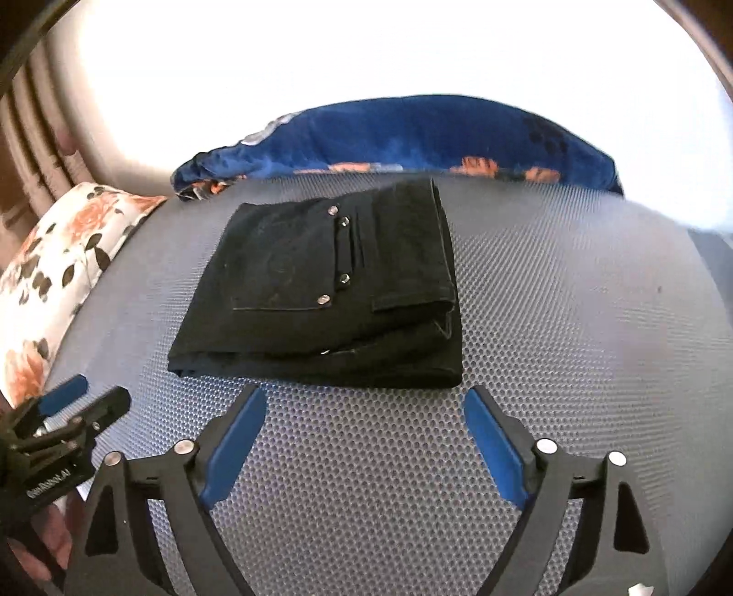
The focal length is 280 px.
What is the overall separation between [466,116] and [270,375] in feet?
1.266

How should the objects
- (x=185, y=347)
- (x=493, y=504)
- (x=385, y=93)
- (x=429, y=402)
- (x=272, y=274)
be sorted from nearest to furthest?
(x=493, y=504), (x=429, y=402), (x=185, y=347), (x=272, y=274), (x=385, y=93)

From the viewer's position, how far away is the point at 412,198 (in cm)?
23.7

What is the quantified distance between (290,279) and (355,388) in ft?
0.369

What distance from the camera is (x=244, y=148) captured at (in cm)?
38.3

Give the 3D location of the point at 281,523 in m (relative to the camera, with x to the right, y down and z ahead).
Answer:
(-0.057, 0.143, 0.144)

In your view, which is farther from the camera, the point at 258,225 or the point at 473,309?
the point at 258,225

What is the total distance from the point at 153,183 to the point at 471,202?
2.740ft

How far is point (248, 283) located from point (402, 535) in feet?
0.820

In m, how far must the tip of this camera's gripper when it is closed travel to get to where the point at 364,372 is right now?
0.061

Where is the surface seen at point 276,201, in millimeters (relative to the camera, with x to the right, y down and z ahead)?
(-135, -167, 390)

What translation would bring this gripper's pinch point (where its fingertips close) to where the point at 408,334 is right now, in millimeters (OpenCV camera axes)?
(27, -21, 55)

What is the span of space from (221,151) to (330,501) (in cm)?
54.4

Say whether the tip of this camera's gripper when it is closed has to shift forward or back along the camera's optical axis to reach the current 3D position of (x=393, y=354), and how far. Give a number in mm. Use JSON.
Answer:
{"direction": "forward", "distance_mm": 55}

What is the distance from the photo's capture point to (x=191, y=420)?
0.201 meters

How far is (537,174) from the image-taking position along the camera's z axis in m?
0.314

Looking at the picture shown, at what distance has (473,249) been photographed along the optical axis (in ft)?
0.888

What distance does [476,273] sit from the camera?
0.252 m

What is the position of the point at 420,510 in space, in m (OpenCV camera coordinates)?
(0.035, 0.124, 0.142)

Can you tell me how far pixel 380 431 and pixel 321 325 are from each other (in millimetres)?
86

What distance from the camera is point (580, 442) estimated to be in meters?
0.144

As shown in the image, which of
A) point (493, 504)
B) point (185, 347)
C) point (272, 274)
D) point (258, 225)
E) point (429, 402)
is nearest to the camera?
point (493, 504)

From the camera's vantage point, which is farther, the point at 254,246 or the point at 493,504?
the point at 254,246

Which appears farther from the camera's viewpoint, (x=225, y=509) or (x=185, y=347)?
(x=185, y=347)

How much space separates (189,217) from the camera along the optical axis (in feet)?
1.415

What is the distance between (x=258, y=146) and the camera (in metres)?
0.372

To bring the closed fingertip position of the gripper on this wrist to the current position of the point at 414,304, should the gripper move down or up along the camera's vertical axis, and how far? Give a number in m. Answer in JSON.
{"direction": "up", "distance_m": 0.041}
